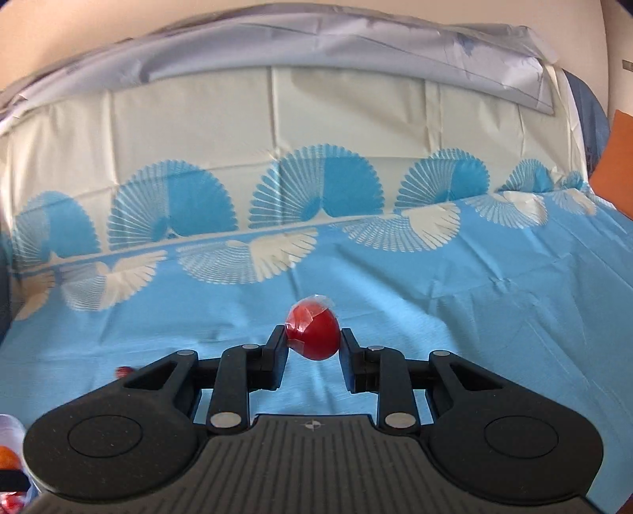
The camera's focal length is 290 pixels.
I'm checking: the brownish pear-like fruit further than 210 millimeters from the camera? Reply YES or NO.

No brownish pear-like fruit visible

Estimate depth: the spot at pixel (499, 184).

610 millimeters

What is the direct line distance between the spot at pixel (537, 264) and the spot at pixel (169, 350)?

599 millimeters

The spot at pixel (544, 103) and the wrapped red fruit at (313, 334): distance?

890 millimeters

